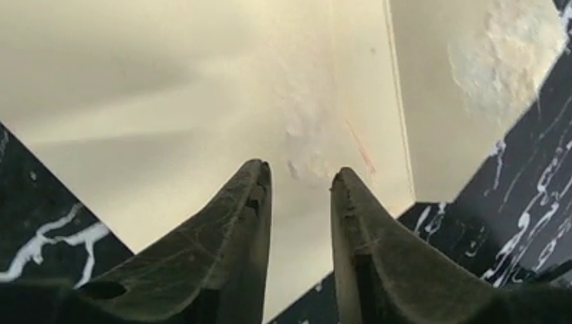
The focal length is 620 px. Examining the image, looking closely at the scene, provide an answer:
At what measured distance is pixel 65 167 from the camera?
164mm

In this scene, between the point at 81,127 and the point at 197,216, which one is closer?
the point at 197,216

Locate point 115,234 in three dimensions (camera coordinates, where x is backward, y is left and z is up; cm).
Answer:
(-19.3, 5.1, -2.1)

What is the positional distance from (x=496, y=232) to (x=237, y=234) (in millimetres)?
367

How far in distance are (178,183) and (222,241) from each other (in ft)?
0.33

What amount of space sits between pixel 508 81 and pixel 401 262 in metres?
0.16

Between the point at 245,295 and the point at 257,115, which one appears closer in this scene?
the point at 245,295

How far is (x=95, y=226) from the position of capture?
187mm

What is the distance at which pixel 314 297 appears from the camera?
31.2 cm

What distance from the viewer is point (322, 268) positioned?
11.53 inches

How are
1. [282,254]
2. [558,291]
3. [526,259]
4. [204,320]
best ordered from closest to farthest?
1. [558,291]
2. [204,320]
3. [282,254]
4. [526,259]

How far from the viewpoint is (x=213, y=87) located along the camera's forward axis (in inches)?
6.92

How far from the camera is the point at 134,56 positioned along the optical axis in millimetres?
152

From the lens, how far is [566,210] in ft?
1.69

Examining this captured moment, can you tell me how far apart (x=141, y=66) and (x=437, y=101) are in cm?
12.8

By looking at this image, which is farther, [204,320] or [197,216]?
[197,216]

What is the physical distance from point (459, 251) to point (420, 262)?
33.3cm

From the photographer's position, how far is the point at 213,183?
8.01 inches

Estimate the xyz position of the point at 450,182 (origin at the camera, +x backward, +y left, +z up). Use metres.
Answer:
(-0.289, -0.077, -0.009)

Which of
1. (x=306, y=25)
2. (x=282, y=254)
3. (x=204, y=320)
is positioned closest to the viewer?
(x=204, y=320)

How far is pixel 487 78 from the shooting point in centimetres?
22.7

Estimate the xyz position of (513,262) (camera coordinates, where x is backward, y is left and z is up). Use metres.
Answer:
(-0.510, -0.186, -0.081)

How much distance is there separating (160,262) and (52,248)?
0.346ft
